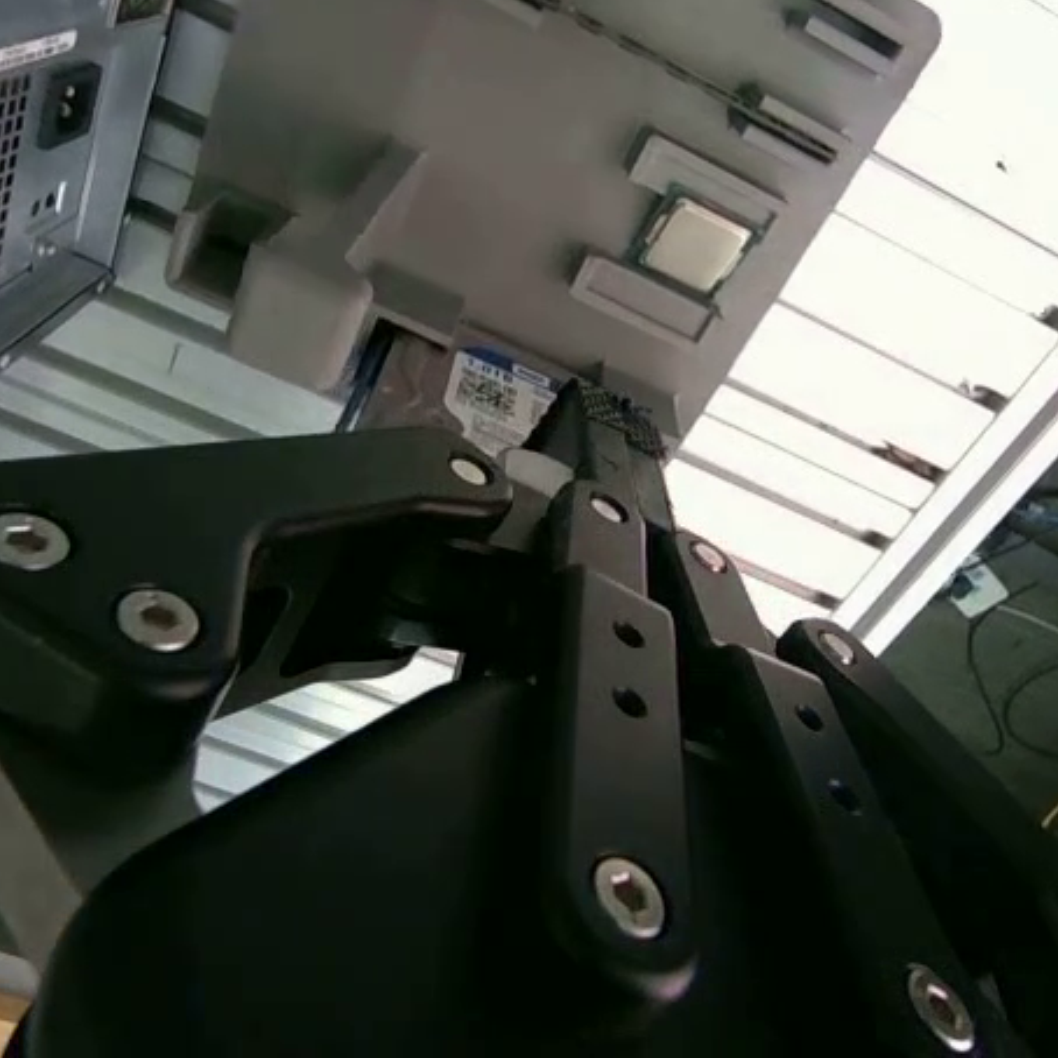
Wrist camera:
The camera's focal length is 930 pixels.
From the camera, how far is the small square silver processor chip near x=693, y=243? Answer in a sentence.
In camera coordinates, the small square silver processor chip near x=693, y=243 has a depth of 33.8 cm.
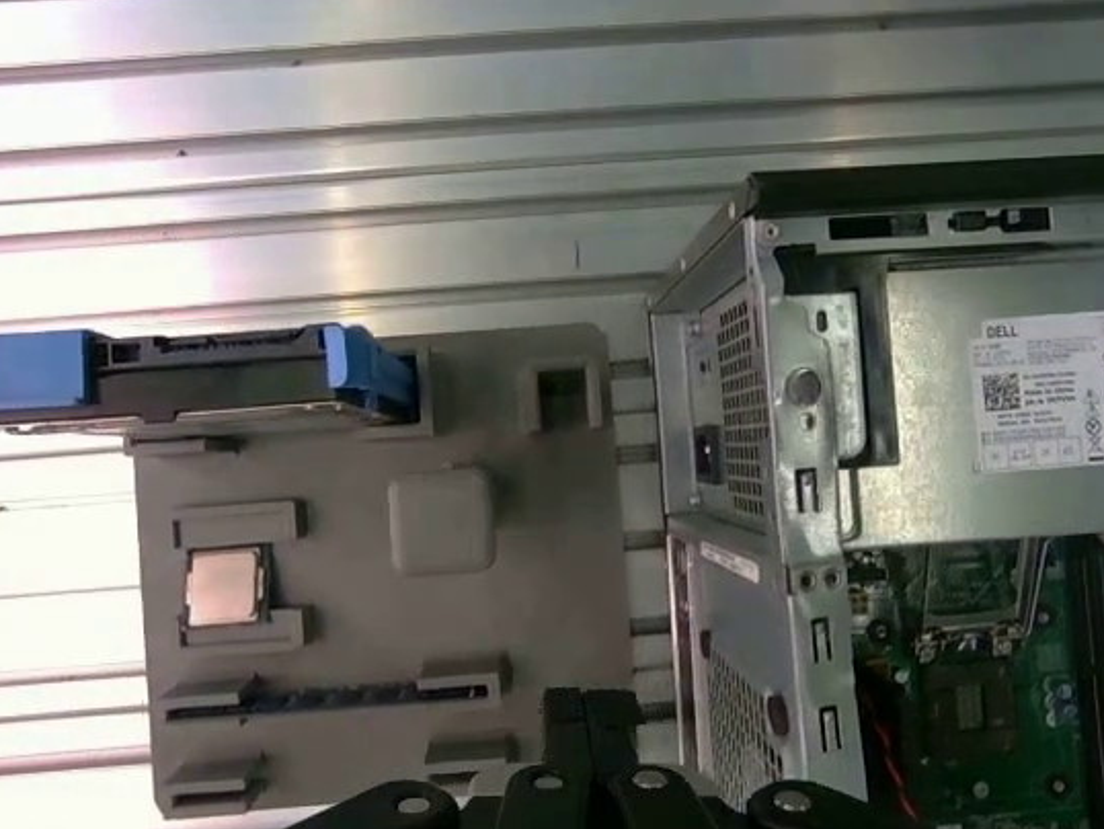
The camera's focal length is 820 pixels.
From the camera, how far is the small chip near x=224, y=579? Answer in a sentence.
In camera coordinates, the small chip near x=224, y=579 has a depth of 35.6 cm.
